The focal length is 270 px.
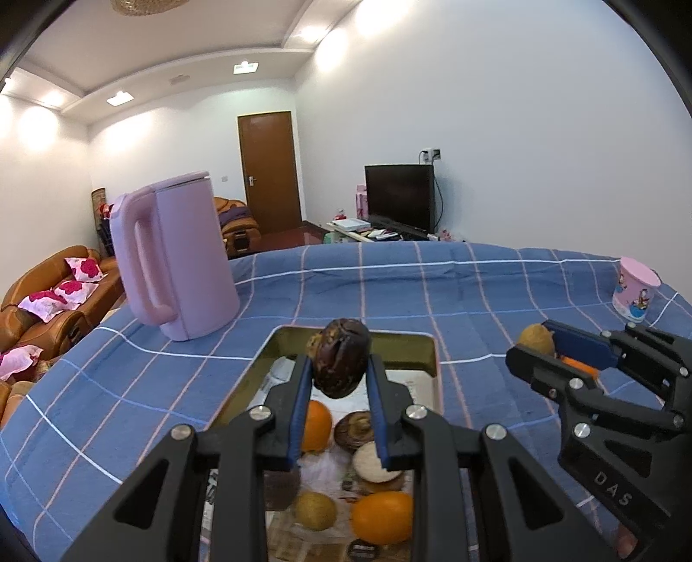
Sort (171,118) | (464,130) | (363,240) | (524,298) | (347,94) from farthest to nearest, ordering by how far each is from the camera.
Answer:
(171,118), (347,94), (363,240), (464,130), (524,298)

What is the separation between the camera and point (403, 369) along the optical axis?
24.1 centimetres

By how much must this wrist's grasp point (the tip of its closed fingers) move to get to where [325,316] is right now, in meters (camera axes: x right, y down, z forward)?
(-0.017, -0.008, 0.218)

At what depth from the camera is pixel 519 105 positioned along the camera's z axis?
0.797 meters

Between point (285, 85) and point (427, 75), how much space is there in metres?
3.255

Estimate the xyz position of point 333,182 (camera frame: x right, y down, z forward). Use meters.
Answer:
(-0.060, -1.370, 3.001)

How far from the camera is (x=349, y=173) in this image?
2.592m

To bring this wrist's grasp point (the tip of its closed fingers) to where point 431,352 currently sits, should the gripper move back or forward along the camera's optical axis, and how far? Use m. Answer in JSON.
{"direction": "forward", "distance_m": 0.086}

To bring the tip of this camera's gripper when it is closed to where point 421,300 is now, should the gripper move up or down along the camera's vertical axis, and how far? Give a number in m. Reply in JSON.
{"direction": "up", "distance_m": 0.029}

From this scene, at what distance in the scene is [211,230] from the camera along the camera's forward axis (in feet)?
1.037

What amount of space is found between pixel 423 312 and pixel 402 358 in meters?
0.117

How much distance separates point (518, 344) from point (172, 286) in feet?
1.153

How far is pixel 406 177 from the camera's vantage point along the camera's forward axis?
62.57 inches

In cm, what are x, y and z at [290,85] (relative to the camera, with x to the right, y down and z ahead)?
(-80.3, -350.7, 332.6)

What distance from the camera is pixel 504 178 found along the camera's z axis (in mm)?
1066

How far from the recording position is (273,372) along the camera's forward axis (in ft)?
0.801

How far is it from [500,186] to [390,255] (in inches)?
46.17

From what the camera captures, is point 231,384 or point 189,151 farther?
point 189,151

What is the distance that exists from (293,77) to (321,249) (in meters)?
4.640

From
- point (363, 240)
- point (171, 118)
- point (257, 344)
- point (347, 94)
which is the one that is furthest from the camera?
point (171, 118)

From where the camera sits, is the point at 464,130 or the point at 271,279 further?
the point at 464,130

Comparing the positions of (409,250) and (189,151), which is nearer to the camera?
(409,250)

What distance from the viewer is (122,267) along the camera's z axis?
0.696ft

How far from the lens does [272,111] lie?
342.0cm

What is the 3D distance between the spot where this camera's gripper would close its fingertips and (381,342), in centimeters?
11.1

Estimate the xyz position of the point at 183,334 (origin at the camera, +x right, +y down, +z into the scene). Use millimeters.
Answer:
(-211, 53, 313)

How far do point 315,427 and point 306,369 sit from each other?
3.39 inches
